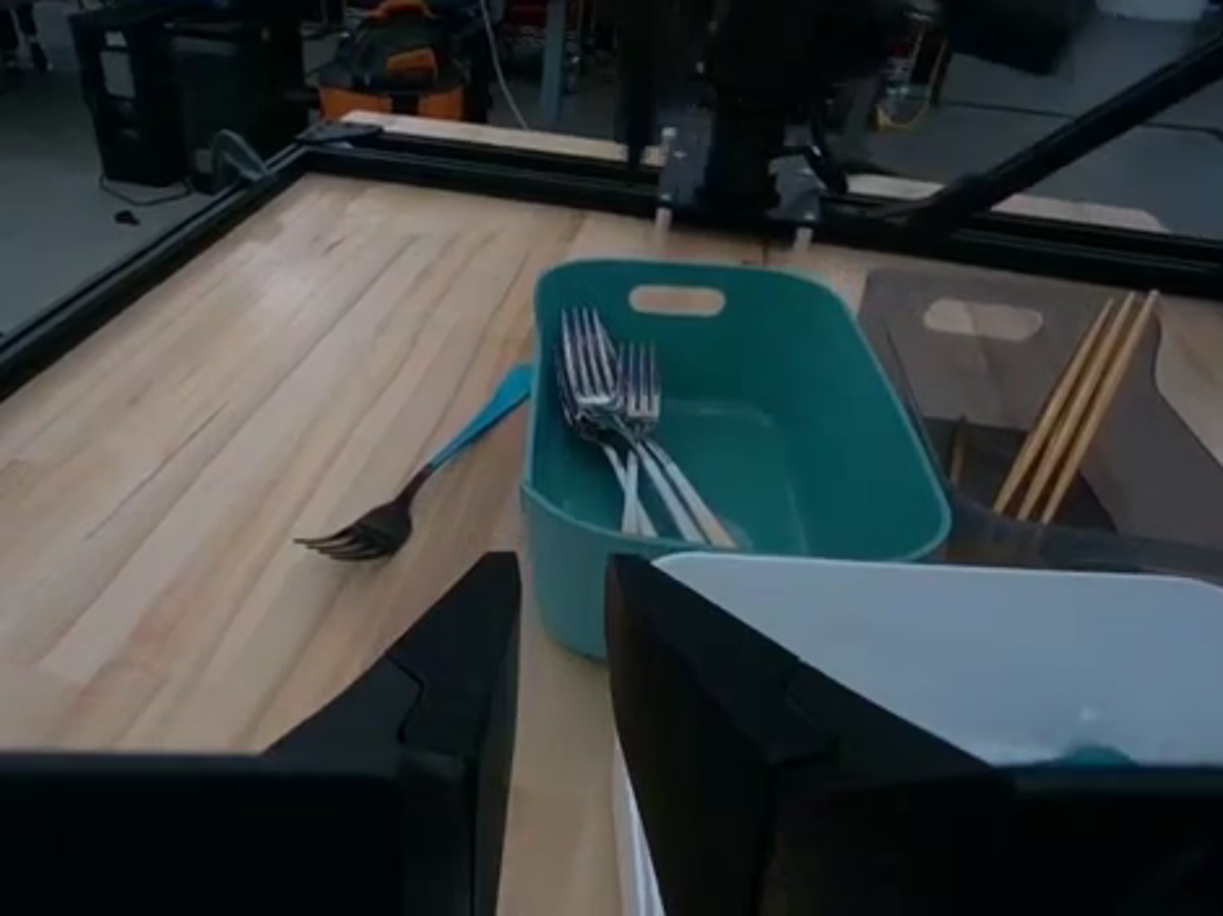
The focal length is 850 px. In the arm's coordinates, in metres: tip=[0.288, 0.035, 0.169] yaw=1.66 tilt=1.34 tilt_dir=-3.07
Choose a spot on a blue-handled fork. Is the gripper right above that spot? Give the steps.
Blue-handled fork: at (428, 480)
Going straight down, the gripper lands: below the image
Offset right in the image ~ -0.036 m
Offset up in the image ~ 0.253 m
Image right, in the arm's axes = (cos(yaw), sin(yaw)) = (cos(1.66), sin(1.66)) = (-0.089, 0.996)
Image up, in the arm's axes = (-sin(yaw), cos(yaw)) = (-0.996, -0.089)
Move = offset right * image right + offset up * image up = -0.036 * (-0.089, 0.996) + 0.253 * (-0.996, -0.089) = (-0.249, -0.058) m
New position = tip + move = (0.288, 0.035) + (-0.249, -0.058) = (0.039, -0.023) m
Distance to move = sqrt((-0.249)**2 + (-0.058)**2) = 0.256 m
Lined up (within 0.02 m)? 0.256 >= 0.02, so no
